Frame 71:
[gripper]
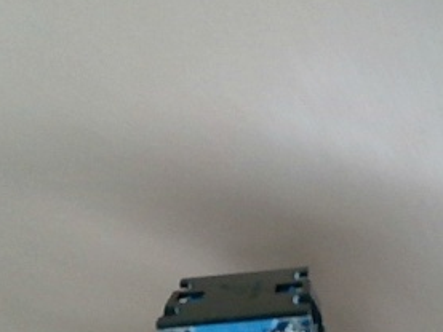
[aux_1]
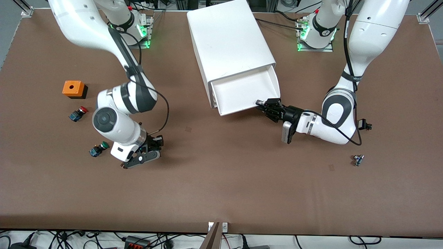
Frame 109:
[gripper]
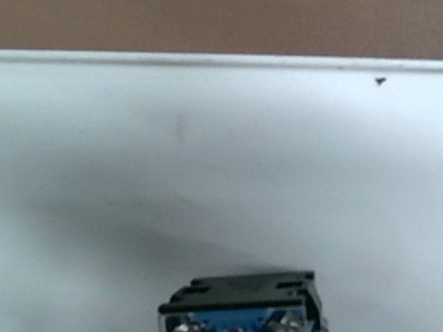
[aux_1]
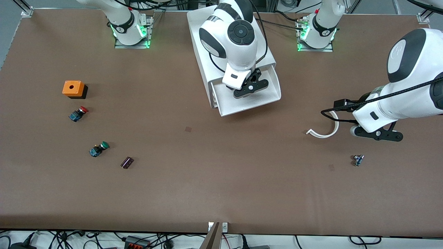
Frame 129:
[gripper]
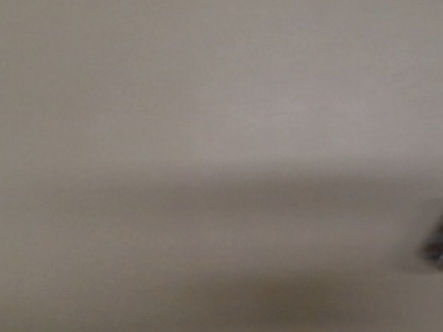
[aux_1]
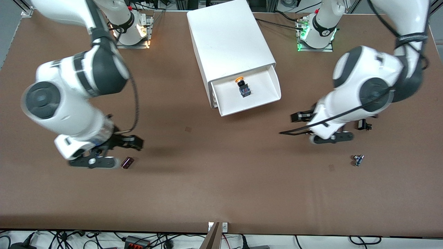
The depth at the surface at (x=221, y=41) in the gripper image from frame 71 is 0.27 m.
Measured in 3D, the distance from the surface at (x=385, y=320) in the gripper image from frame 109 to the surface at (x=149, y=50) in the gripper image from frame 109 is 0.23 m.
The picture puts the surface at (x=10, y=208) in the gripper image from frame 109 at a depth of 0.24 m.
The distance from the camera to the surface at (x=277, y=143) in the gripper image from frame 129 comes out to 0.45 m.
